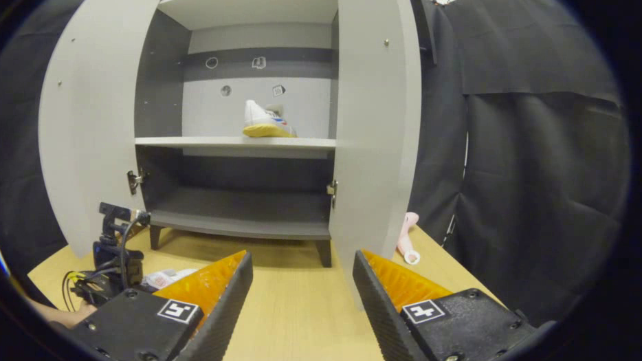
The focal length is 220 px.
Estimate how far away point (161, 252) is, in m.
0.462
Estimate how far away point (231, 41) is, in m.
0.597
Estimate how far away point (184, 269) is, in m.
0.413
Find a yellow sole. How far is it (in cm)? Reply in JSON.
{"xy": [258, 130], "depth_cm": 39.4}
